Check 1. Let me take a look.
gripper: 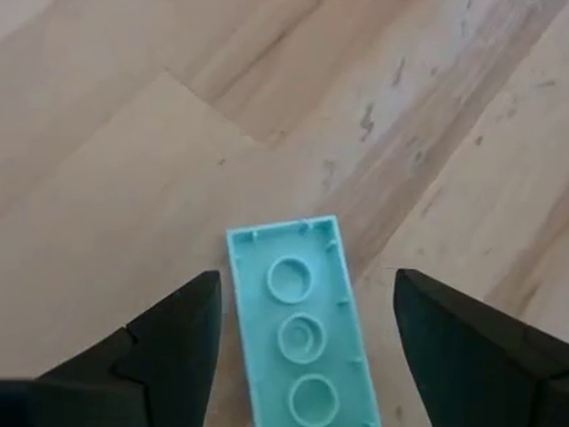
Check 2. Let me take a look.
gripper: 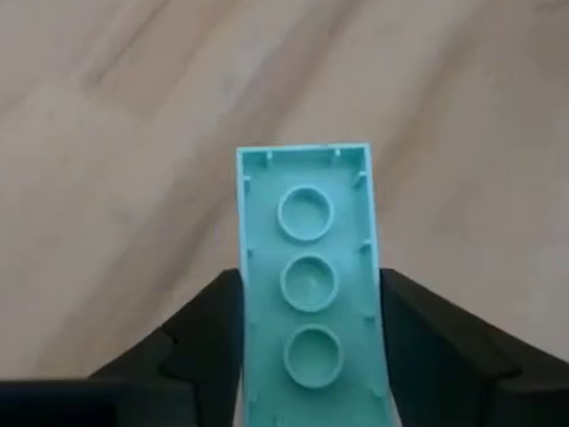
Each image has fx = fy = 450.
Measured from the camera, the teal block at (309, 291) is 9.9 centimeters away.
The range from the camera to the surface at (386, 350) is 9.4 centimeters.
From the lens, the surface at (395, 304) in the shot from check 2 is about 8.9 centimeters away.
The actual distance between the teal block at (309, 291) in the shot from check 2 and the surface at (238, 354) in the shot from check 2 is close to 2.1 centimeters.
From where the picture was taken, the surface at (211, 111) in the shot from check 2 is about 16.9 centimeters away.
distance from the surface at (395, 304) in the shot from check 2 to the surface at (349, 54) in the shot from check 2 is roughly 12.2 centimeters
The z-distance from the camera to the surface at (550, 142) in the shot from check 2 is 17.5 centimeters.
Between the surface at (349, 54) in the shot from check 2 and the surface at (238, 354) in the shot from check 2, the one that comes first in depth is the surface at (238, 354) in the shot from check 2.
